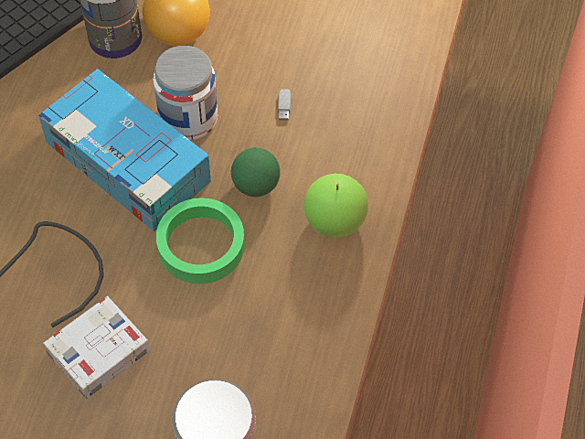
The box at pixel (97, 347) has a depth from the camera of 1.26 meters.
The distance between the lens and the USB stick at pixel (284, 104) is 1.45 meters.
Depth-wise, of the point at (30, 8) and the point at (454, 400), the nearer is the point at (30, 8).
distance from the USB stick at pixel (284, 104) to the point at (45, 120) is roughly 0.29 meters
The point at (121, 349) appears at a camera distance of 1.25 meters.
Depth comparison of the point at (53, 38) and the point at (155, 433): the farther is the point at (53, 38).
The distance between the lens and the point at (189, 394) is 1.22 meters.
